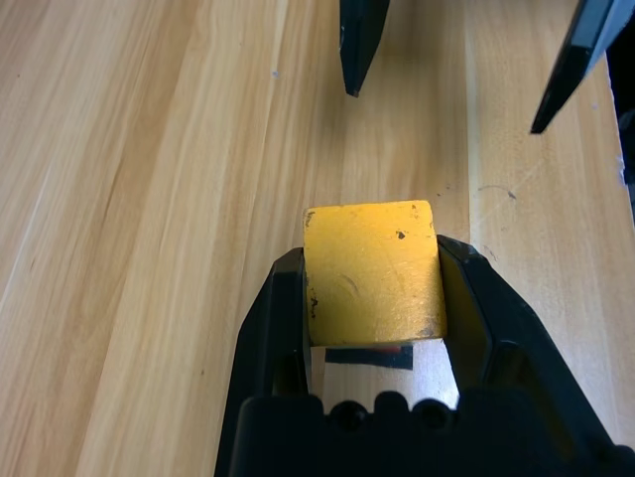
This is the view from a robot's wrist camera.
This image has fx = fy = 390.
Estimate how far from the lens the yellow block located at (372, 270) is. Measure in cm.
11.5 cm

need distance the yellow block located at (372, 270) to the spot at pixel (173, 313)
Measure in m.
0.176 m

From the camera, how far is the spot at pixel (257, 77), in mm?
285 mm

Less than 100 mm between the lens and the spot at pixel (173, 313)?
no

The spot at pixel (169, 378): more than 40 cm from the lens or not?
no

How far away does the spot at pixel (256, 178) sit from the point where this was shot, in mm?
269 mm

